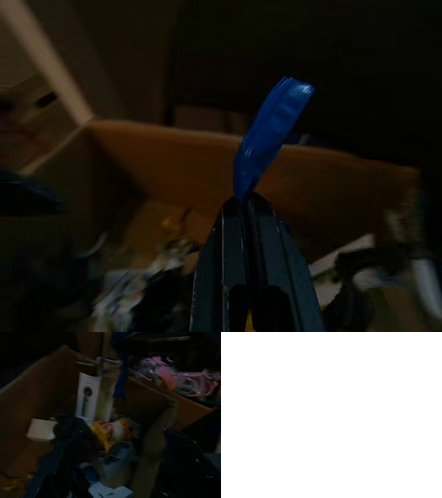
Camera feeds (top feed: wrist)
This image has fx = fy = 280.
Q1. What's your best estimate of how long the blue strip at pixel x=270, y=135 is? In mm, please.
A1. About 46 mm.

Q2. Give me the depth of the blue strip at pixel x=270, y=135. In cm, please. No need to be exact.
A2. About 10 cm.

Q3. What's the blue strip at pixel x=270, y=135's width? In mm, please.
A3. About 13 mm.

